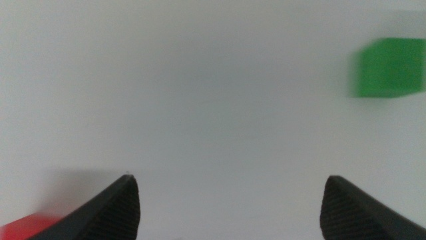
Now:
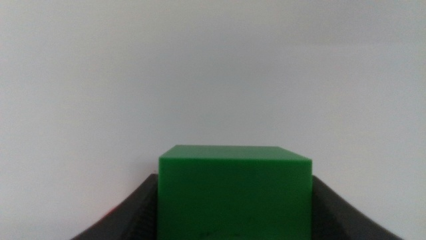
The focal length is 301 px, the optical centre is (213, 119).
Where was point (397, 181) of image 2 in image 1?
[297, 194]
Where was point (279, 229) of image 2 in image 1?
moved
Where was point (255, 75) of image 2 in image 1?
[171, 88]
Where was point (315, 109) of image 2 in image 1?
[226, 123]
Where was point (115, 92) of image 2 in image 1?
[28, 98]
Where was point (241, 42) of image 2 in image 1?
[159, 54]
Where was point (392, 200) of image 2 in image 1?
[291, 211]
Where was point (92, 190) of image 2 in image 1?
[3, 195]
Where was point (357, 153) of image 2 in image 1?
[262, 166]
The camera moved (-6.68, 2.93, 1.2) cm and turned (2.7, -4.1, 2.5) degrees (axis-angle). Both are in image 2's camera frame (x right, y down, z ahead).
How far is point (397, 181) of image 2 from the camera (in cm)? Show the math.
Same point in image 1: (297, 194)
Lens distortion: small
With the camera's turn undone = (297, 194) rotated by (-2.7, 4.1, -2.5) degrees = (326, 207)
Shift in x = 326 − 397 = -71 px
Pixels from centre = 326 − 213 = 113 px
Depth = (focal length × move right − pixels from centre × move ahead) ÷ shift = (301 × (-6.68) − 113 × 1.2) ÷ (-71) = (-2010.68 − 135.6) ÷ (-71) = -2146.28 ÷ (-71) = 30.2 cm
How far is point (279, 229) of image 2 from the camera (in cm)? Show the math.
Same point in image 1: it moved, so can't triangulate
Depth by eye ≈ 10.2 cm
